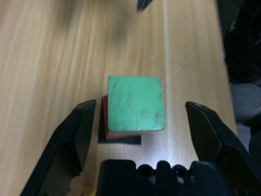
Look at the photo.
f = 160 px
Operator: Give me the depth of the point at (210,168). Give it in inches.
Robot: Around 2.5 in.
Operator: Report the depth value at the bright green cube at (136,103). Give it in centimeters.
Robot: Around 11.8 cm.
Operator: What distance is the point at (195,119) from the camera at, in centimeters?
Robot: Around 10.6 cm.
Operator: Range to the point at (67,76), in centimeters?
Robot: Around 20.1 cm.
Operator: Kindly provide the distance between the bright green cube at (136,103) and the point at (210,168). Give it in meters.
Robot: Around 0.065 m.
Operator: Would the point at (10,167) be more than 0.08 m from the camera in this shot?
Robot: Yep.
